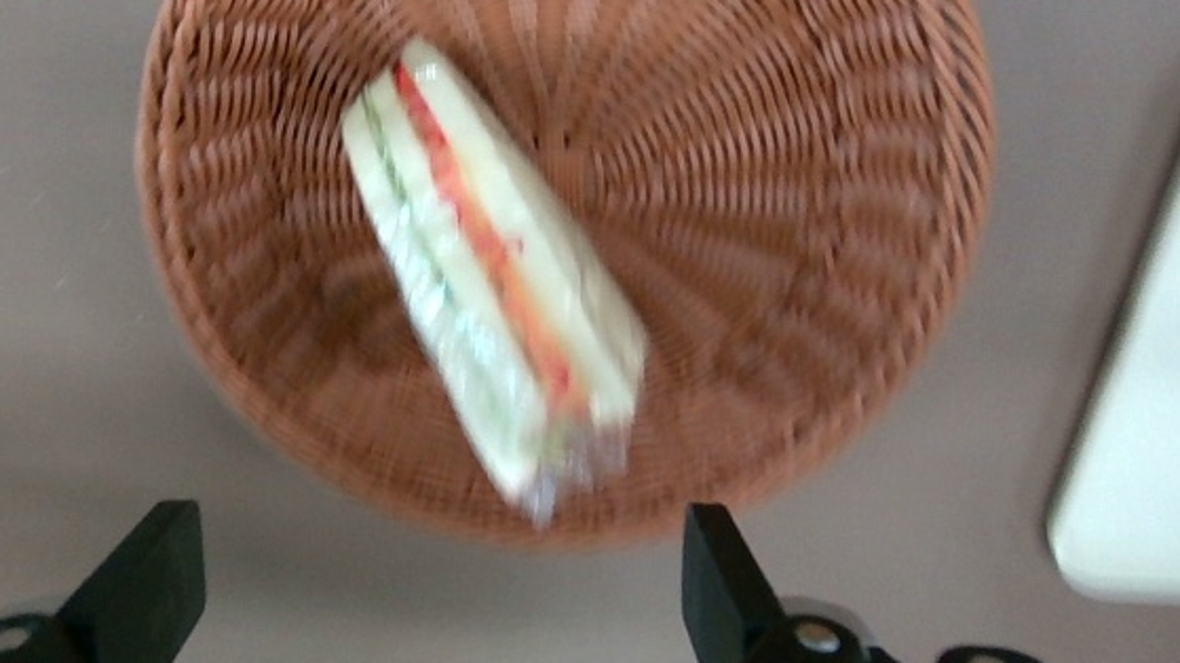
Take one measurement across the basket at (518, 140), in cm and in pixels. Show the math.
Real size ≈ 28.4 cm
Opposite edges: (140, 140), (993, 140)
Size in pixels = 993 - 140 = 853 px
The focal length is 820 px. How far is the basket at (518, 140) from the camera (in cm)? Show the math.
Distance from the camera = focal length · real size / size in pixels = 820 · 28.4 / 853 = 27.3 cm
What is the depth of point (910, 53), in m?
0.267
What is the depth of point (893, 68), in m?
0.276
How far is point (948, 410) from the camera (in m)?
0.371
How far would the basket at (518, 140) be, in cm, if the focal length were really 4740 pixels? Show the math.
Distance from the camera = focal length · real size / size in pixels = 4740 · 28.4 / 853 = 157.8 cm
